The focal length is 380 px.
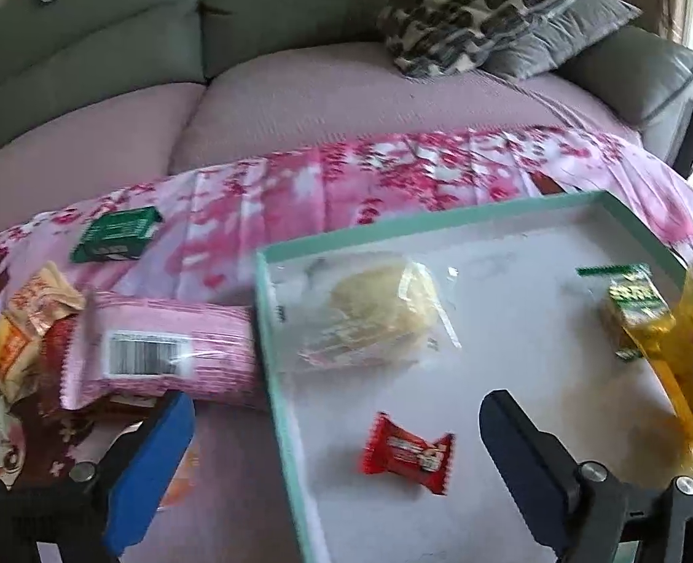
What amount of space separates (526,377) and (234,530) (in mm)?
166

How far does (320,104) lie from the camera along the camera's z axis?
0.456m

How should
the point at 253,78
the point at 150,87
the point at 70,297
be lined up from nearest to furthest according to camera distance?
the point at 70,297 → the point at 253,78 → the point at 150,87

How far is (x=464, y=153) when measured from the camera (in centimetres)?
35.7

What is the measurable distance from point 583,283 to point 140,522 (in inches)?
10.72

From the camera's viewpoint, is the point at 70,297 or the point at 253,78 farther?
the point at 253,78

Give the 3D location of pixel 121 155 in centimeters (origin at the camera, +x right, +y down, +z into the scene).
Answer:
(-32.8, -18.9, 46.3)

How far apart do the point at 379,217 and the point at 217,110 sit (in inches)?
14.78

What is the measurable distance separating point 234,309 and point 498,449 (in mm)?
143

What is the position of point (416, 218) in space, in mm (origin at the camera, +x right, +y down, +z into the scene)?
(46, -41, 240)

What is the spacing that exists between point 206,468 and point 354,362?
0.091m

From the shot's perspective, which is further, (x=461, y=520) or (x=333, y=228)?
(x=333, y=228)

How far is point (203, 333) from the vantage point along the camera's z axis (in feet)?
0.533

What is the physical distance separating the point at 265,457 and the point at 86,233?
9.74 inches

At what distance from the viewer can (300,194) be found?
0.306 meters

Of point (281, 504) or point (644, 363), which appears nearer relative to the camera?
point (281, 504)

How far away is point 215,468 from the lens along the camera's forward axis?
0.160 metres

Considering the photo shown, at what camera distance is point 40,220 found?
0.333 meters

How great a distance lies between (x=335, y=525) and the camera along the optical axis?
140 millimetres

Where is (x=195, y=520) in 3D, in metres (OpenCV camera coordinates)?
(-0.070, 0.112, 0.140)

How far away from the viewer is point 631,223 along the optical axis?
0.241m

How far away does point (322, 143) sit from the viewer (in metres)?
0.393

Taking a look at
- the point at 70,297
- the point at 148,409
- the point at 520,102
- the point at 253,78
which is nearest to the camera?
the point at 148,409
